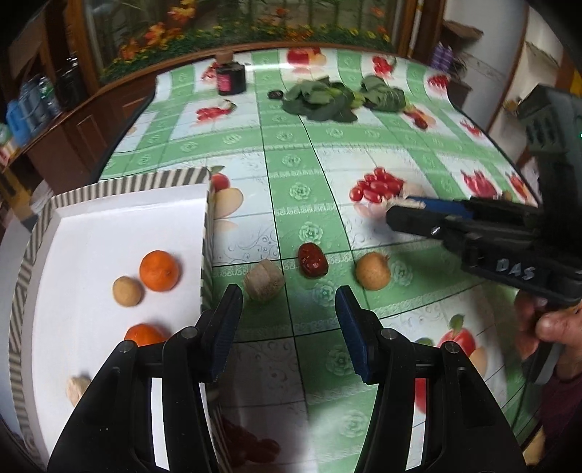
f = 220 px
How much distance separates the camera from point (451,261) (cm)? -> 17.8 centimetres
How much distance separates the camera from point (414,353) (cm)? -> 6.3 centimetres
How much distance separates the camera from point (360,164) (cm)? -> 24.4 centimetres
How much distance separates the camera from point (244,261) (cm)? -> 17.5 centimetres
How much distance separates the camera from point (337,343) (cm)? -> 14.1 centimetres
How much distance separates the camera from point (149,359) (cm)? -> 6.5 centimetres
